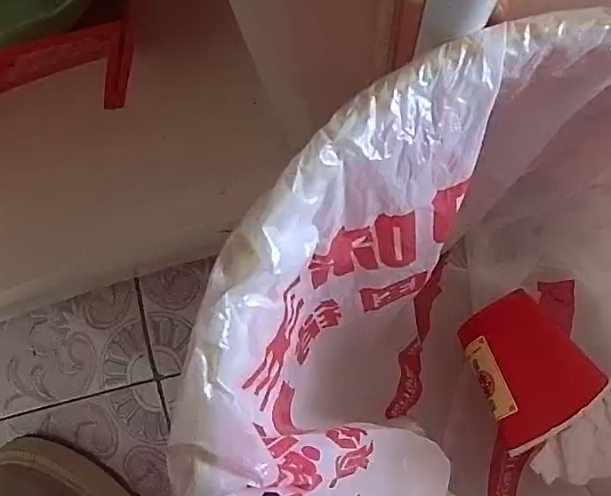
**Question:** In this picture, how far from the camera is point (463, 467) in millimeters?
**Answer:** Roughly 303 mm from the viewpoint.

**Question:** How much distance separates the camera from point (277, 348) in millimeters?
**Answer:** Its depth is about 145 mm.

**Question:** camera to point (33, 171) distance pls
I need it in millimeters.
**Answer:** Around 295 mm.

**Question:** Point (272, 401) or point (94, 413): which one is nearer the camera?
**Answer:** Point (272, 401) is closer to the camera.

**Question:** Along the viewing direction, how far away is point (215, 411) in millimeters?
**Answer:** Roughly 119 mm from the viewpoint.

**Question:** If you measured straight from point (33, 171) to point (463, 467) with a ruler, what would you get in millimeters?
**Answer:** Roughly 317 mm.

**Question:** Distance from point (94, 413) to point (277, 348) in millimeters?
**Answer:** roughly 298 mm

**Question:** Work out how far point (12, 232) is from point (215, 411). I need it in millimeters.
**Answer:** Somewhere around 239 mm.

